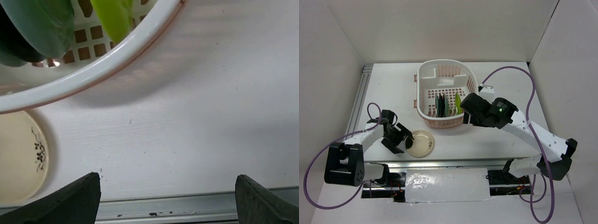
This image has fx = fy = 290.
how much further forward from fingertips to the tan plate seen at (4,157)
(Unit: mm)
167
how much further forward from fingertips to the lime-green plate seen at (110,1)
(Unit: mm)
165
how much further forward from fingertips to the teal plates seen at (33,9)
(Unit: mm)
165
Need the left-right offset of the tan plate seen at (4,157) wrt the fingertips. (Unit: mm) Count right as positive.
-247
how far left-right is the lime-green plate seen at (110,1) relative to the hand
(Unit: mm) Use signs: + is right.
-53
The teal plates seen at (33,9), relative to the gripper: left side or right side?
left
